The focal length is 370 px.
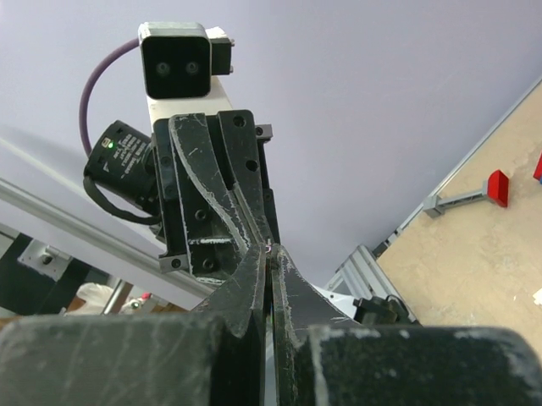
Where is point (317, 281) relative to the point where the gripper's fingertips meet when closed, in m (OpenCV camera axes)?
(0.123, 0.179, 0.823)

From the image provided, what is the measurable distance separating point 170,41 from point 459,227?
25.78 inches

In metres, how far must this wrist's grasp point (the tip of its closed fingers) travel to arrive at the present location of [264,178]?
0.115

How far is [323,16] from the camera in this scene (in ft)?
2.250

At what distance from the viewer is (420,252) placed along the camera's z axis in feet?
2.446

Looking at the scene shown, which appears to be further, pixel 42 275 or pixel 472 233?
pixel 42 275

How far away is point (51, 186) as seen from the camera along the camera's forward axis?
0.855 m

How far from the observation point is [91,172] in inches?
11.43

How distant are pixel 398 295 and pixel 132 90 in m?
0.680

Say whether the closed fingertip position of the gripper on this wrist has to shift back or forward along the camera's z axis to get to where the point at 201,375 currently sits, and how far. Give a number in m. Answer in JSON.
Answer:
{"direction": "back", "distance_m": 0.116}

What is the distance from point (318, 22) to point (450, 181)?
0.429m

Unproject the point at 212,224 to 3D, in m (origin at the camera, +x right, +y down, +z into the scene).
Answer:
(-0.035, 0.013, 0.222)

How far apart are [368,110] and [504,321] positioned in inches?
18.08

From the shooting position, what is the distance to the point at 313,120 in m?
0.774

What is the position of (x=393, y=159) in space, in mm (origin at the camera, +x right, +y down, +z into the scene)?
(272, -97, 818)

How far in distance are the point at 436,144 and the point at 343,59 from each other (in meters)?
0.281

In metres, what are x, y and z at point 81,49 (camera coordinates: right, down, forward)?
(-0.366, -0.297, 0.711)

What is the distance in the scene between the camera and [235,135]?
0.734ft

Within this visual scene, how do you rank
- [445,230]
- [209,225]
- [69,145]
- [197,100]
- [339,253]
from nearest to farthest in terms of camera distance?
1. [209,225]
2. [197,100]
3. [445,230]
4. [69,145]
5. [339,253]

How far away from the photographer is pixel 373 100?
76.1cm

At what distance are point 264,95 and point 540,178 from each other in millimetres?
502

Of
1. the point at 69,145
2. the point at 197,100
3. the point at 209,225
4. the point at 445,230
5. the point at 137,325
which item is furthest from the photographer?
the point at 69,145

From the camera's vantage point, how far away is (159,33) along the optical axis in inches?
8.62

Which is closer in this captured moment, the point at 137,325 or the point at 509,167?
the point at 137,325

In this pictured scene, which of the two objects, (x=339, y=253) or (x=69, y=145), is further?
(x=339, y=253)

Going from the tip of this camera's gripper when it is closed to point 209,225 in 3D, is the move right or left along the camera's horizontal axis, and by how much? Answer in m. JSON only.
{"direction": "left", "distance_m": 0.036}

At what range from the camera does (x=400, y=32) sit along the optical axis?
70.5 cm
